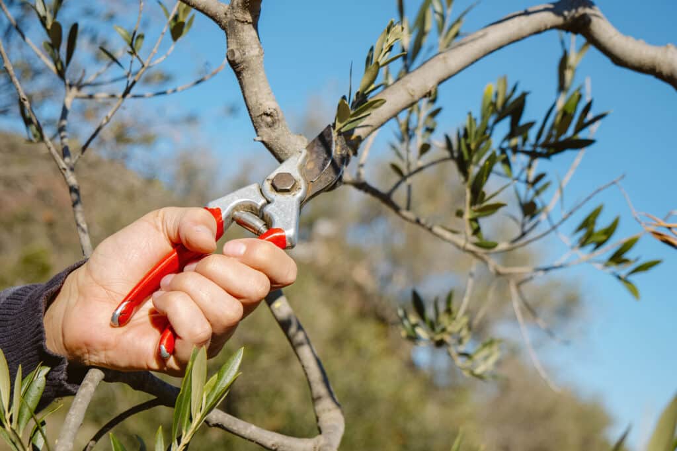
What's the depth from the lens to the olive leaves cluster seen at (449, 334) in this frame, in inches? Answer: 29.9in
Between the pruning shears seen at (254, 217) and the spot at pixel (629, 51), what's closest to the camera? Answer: the pruning shears seen at (254, 217)
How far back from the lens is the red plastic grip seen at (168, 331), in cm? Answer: 46.8cm
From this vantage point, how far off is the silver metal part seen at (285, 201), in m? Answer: 0.542m
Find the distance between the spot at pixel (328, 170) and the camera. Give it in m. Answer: 0.527m
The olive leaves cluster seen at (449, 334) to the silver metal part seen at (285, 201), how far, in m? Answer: 0.292m
